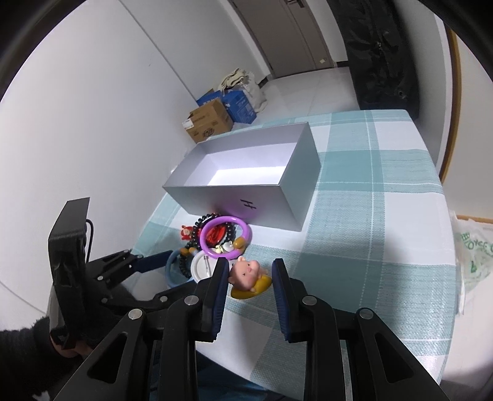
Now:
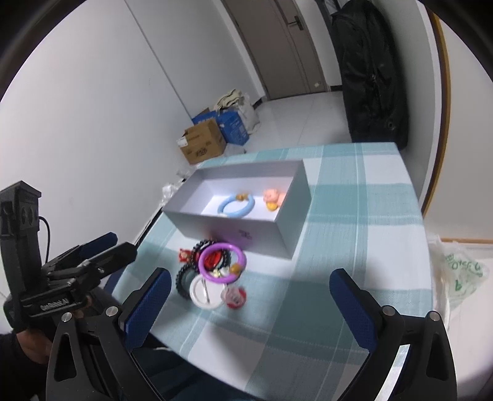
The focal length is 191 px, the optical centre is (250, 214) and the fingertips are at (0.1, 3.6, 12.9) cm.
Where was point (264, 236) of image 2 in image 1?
[269, 204]
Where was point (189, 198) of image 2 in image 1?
[191, 173]
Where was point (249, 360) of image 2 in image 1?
[254, 345]
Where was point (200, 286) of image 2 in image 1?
[201, 263]
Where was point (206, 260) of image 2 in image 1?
[209, 235]
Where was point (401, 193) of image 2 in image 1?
[418, 160]
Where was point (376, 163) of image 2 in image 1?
[389, 129]
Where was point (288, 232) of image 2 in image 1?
[295, 199]
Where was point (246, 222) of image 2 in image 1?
[248, 189]
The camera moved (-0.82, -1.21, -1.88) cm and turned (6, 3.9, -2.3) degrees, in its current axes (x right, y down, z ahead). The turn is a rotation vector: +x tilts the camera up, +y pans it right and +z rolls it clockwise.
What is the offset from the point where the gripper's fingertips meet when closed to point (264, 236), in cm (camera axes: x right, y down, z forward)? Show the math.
Match in image 1: (269, 204)
Lens distortion: small
Corrected for the turn = (269, 204) rotated by (-6, -3.9, 2.3) degrees = (256, 225)
Parallax in y = 225 - 236 = -11 px
Pixels from centre = 225 - 214 = 11 px
Depth = (focal length * move down - pixels from centre * move ahead) / parallax = (191 * (-1.21) - 11 * (-1.88)) / (-11) = (-231.11 - (-20.68)) / (-11) = -210.43 / (-11) = 19.1 cm
Right of the camera = (x - centre x) * depth / focal length = (264 - 250) * 19.1 / 191 = 1.4 cm
Down from the camera = (y - centre y) * depth / focal length = (236 - 214) * 19.1 / 191 = 2.2 cm
Offset = (right, down, depth) - fingertips = (1.4, 2.2, 19.1) - (0.1, 3.6, 12.9) = (1.3, -1.4, 6.2) cm
Between the fingers? no
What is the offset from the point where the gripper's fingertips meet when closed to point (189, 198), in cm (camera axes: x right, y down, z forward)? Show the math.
Match in image 1: (191, 173)
Lens distortion: small
Corrected for the turn = (191, 173) rotated by (-6, -3.9, 2.3) degrees = (179, 190)
Parallax in x = 179 - 189 = -10 px
Pixels from centre = 179 - 250 = -71 px
Depth = (focal length * move right - pixels from centre * move ahead) / parallax = (191 * (-0.82) - (-71) * (-1.88)) / (-10) = (-156.62 - 133.48) / (-10) = -290.1 / (-10) = 29.0 cm
Right of the camera: about -9.8 cm
Down from the camera: about -2.4 cm
Offset = (right, down, depth) - fingertips = (-9.8, -2.4, 29.0) - (0.1, 3.6, 12.9) = (-9.9, -6.0, 16.1) cm
Between the fingers? no
